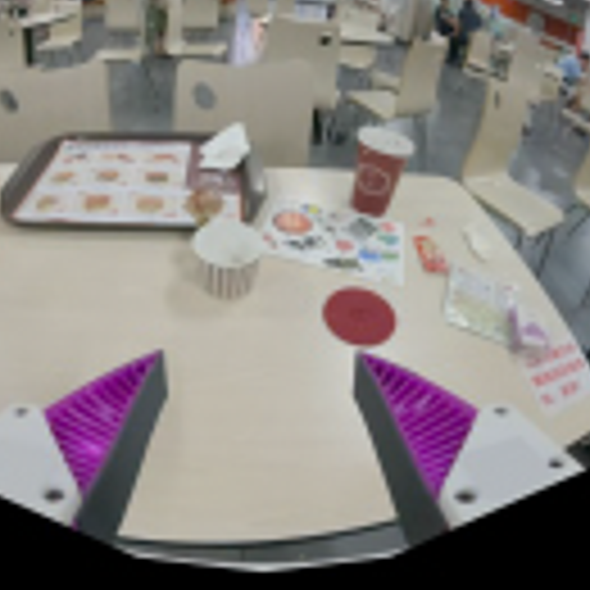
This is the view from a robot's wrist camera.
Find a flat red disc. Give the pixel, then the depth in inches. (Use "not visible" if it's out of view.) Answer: [360, 315], 18.7 in
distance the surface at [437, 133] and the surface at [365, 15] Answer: approx. 47.2 in
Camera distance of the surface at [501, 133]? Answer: approx. 55.6 in
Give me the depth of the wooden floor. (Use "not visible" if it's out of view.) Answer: not visible
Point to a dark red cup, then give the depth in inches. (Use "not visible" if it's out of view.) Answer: [378, 179], 22.4 in
